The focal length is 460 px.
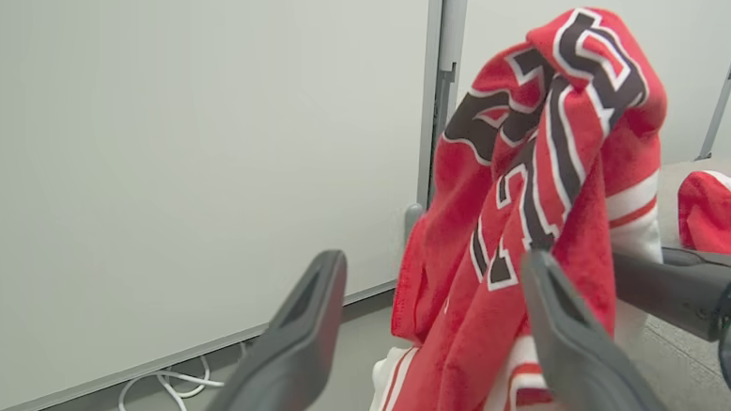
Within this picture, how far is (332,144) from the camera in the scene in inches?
29.74

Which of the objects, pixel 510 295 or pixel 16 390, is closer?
pixel 510 295

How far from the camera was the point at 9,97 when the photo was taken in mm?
556

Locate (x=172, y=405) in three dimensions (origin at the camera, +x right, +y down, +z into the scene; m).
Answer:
(-0.301, 0.317, 0.760)

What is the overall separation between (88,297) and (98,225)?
106mm

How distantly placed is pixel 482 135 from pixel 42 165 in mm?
580

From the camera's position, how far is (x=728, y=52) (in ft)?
3.941

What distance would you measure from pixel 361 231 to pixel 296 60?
31.4 centimetres

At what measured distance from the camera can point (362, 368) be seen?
81.9 cm

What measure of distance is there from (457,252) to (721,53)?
57.47 inches

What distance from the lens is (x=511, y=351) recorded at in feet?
0.484

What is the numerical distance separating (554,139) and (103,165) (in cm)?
62.1

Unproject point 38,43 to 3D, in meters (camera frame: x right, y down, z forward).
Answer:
(-0.344, -0.171, 0.550)

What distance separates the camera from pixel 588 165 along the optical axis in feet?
0.392

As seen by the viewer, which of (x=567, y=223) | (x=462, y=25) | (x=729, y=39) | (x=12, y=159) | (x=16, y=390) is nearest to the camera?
(x=567, y=223)

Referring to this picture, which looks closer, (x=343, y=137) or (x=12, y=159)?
(x=12, y=159)

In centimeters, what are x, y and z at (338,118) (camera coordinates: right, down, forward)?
(-3.8, -13.5, 74.4)

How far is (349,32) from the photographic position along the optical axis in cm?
70.2

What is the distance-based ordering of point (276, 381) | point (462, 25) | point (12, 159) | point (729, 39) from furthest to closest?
1. point (729, 39)
2. point (462, 25)
3. point (12, 159)
4. point (276, 381)

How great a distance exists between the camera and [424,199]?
2.887 feet

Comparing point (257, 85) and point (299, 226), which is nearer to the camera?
point (257, 85)

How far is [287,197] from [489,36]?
1.483 ft

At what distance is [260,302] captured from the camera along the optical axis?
80.2cm
